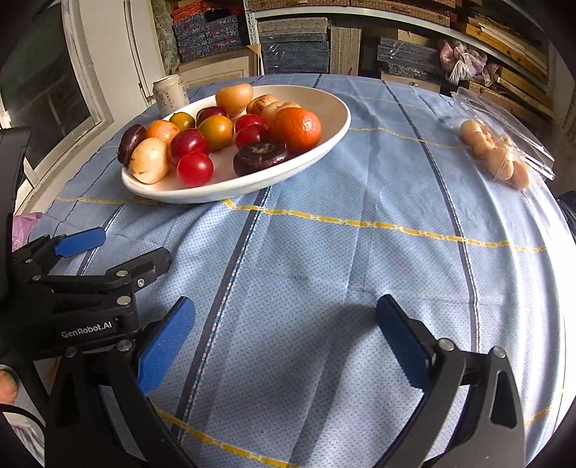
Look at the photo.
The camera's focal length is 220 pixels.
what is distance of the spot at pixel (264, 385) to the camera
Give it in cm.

9.3 cm

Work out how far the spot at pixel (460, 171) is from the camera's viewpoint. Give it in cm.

18.1 cm

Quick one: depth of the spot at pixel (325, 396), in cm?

8.7 cm

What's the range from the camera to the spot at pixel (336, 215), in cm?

15.6 cm

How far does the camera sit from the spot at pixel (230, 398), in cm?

8.9 cm

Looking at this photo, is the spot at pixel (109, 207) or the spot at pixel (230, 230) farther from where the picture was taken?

the spot at pixel (109, 207)

